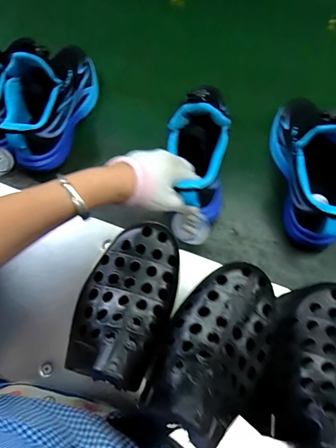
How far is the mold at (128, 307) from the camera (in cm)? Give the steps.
Edges: (157, 222), (95, 379)
True span: about 14.4 cm
Apparent span = sqrt((157 - 95)^2 + (379 - 222)^2) = 169 px
Focal length: about 330 px
Depth = focal length * true span / apparent span = 330 * 14.4 / 169 = 28.1 cm
